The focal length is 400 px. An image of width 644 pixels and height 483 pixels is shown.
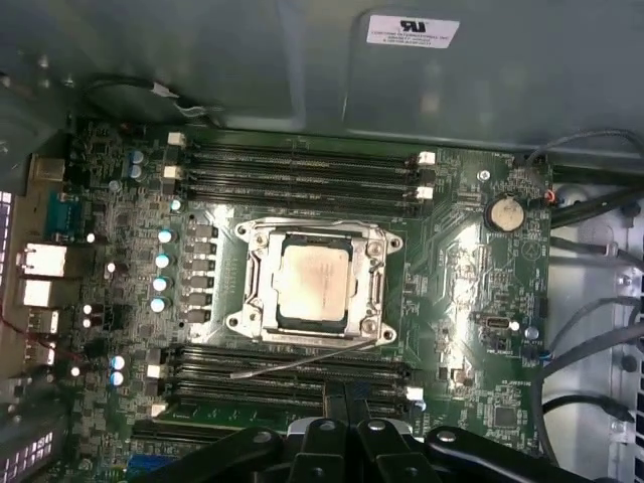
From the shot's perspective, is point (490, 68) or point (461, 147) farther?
point (461, 147)

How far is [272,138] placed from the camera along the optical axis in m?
0.253

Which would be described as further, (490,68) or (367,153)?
(367,153)

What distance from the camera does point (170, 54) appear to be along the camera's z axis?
0.570 ft

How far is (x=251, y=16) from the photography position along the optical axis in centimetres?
13.9

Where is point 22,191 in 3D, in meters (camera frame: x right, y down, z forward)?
(-0.165, -0.031, 0.219)

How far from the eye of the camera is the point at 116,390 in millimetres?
244

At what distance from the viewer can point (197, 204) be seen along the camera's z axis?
25.1 cm

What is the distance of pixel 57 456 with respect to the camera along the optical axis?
235 millimetres

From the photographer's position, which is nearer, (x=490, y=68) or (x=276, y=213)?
(x=490, y=68)

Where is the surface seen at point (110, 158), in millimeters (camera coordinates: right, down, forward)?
(-135, -57, 253)

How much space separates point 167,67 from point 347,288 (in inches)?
5.94

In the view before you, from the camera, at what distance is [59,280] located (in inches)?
8.91

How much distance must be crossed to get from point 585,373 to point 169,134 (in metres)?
0.304

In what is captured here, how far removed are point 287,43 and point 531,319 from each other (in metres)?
0.212

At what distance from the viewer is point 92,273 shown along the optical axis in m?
0.248

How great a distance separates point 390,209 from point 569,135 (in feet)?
0.350
